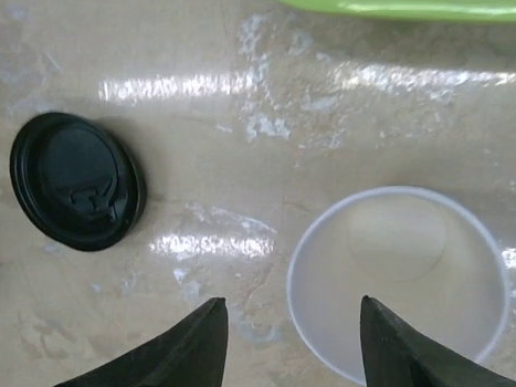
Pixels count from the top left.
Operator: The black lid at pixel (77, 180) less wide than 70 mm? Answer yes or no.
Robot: no
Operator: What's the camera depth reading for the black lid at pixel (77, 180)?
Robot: 308 mm
